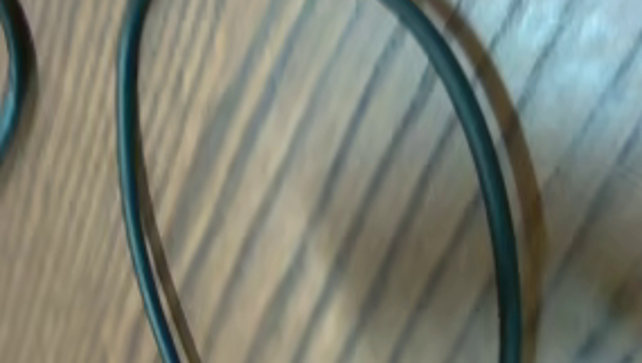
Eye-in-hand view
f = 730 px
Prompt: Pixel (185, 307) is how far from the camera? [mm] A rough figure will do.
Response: 175

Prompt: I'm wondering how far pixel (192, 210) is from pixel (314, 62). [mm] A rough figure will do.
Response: 47

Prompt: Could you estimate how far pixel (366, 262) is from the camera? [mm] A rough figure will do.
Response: 149

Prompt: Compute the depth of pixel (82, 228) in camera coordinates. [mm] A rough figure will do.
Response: 186

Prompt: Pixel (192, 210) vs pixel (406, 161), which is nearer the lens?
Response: pixel (406, 161)

